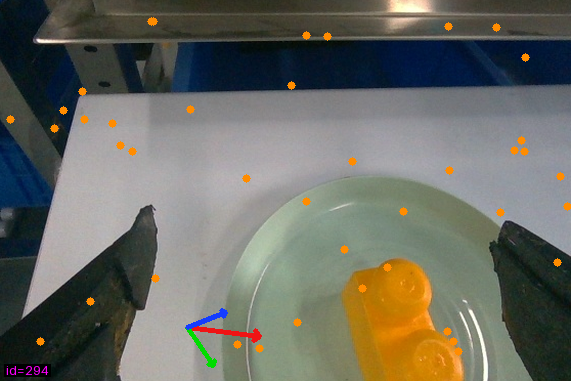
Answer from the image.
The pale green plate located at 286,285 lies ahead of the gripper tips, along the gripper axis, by 8.6 centimeters.
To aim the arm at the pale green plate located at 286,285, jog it 0.7 centimeters left and 11.4 centimeters down.
